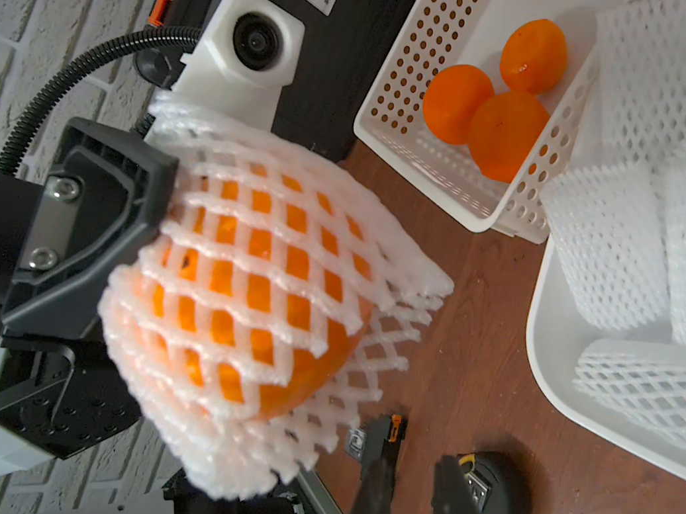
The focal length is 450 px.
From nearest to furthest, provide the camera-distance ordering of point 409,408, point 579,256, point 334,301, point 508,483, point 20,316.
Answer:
1. point 334,301
2. point 20,316
3. point 579,256
4. point 508,483
5. point 409,408

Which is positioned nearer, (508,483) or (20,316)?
(20,316)

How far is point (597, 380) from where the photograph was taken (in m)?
0.249

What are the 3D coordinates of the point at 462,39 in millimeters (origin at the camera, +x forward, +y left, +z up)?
(484, -138, 233)

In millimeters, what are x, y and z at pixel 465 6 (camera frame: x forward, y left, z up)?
(467, -137, 261)

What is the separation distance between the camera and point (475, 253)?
40.9cm

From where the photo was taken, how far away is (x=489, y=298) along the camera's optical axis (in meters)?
0.386

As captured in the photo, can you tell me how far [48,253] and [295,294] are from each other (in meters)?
0.095

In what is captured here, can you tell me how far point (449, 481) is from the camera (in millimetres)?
85

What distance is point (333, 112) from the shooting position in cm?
61.9

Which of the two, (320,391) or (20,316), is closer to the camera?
(320,391)

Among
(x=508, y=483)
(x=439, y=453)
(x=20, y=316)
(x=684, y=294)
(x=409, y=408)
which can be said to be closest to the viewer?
(x=20, y=316)

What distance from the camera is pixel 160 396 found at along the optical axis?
0.354ft

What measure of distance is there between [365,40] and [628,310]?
47.7 centimetres

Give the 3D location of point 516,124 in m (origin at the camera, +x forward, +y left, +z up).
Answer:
(0.330, -0.138, 0.098)

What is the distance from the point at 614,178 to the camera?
232mm

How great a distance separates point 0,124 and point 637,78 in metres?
0.660

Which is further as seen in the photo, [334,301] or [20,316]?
[20,316]

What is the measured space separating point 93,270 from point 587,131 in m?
0.277

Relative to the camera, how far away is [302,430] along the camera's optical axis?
108 millimetres

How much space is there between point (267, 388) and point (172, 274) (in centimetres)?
3.4

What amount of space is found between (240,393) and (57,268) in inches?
2.93

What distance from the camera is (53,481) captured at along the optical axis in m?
0.745
